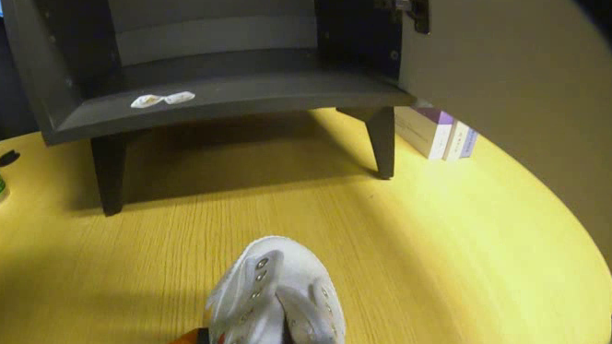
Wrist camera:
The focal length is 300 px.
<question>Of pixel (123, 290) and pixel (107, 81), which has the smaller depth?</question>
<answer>Pixel (123, 290).</answer>
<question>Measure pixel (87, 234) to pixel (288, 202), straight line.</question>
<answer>21.7cm.</answer>
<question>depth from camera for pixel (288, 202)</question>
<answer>31.5cm.</answer>
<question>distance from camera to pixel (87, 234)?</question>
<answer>24.2cm.</answer>
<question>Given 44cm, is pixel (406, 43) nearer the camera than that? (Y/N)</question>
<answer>Y.</answer>
